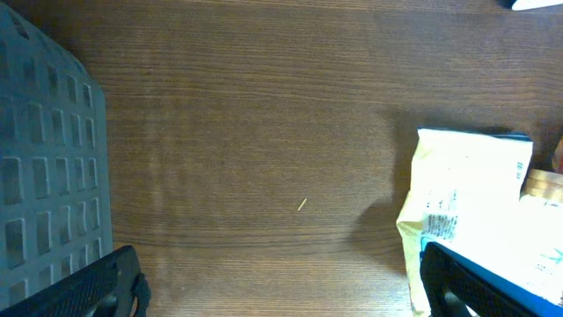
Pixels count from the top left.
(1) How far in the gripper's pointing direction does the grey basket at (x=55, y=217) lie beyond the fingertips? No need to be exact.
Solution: It's 9 centimetres.
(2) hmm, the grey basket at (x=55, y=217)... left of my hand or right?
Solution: My answer: left.
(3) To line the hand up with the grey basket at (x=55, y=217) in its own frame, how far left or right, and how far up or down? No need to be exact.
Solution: It's 16 centimetres to the left and 5 centimetres down in the gripper's frame.
